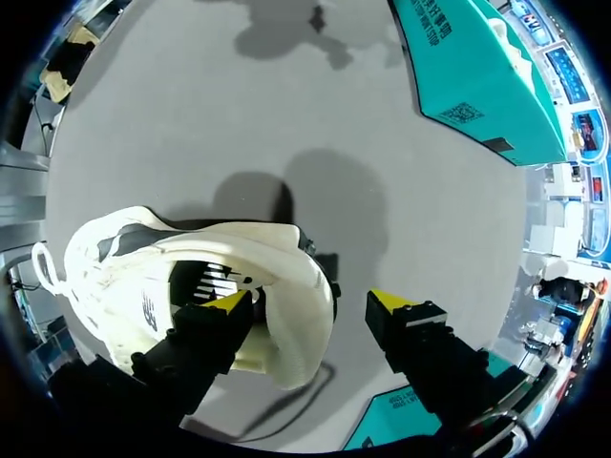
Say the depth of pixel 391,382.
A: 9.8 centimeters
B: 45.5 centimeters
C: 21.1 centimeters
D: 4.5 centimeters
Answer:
C
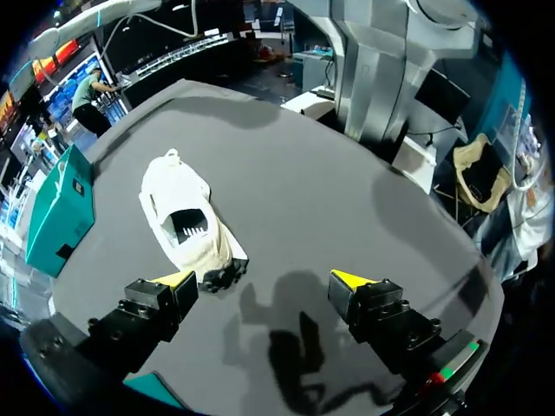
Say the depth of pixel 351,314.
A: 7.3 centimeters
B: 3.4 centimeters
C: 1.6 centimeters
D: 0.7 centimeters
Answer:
A
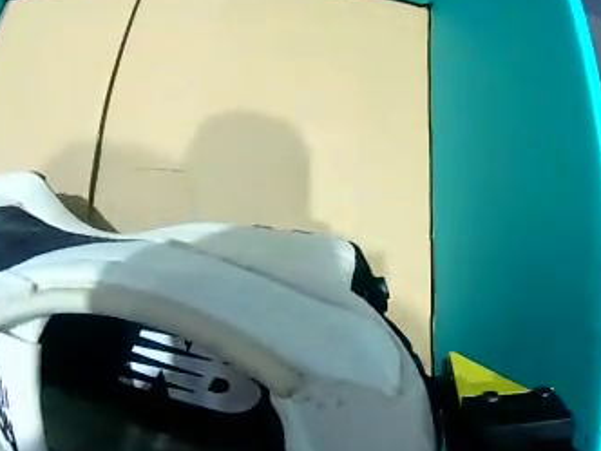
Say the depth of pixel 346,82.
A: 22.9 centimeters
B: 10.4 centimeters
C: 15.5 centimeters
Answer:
A
